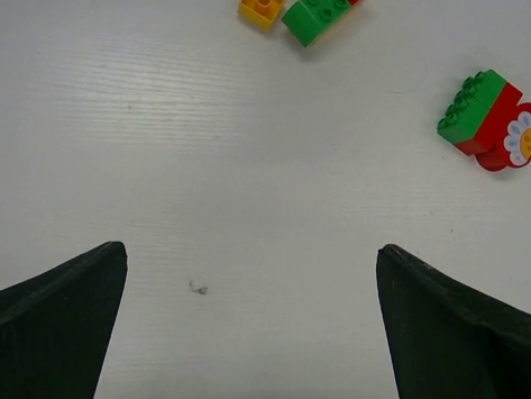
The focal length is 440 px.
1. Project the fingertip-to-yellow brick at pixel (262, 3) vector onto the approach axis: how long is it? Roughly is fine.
Around 0.29 meters forward.
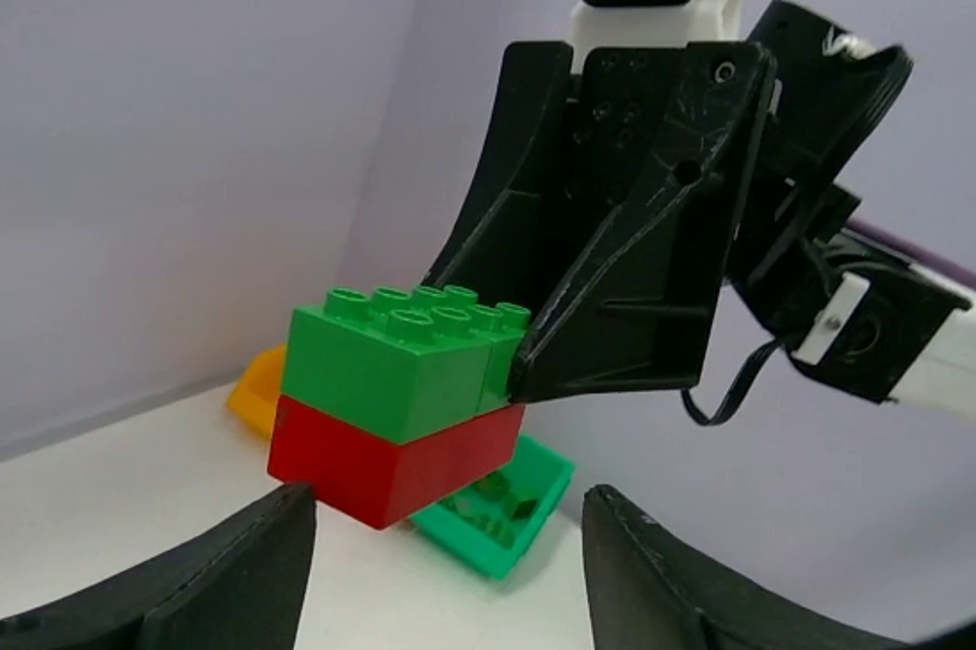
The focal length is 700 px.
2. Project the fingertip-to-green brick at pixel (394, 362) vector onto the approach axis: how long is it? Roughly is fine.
Around 0.01 meters forward.
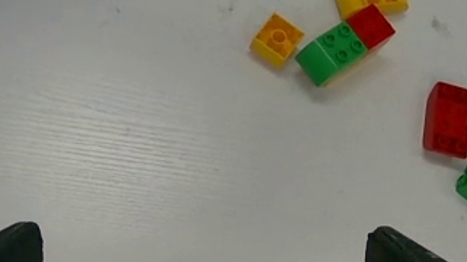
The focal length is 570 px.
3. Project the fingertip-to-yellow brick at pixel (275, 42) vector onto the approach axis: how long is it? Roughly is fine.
Around 0.29 meters forward.
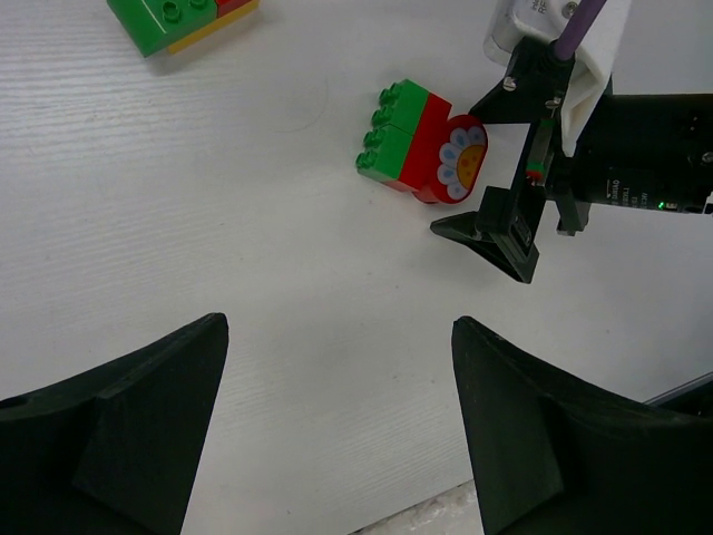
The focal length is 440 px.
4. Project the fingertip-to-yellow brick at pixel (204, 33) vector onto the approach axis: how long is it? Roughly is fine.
Around 0.19 meters forward.
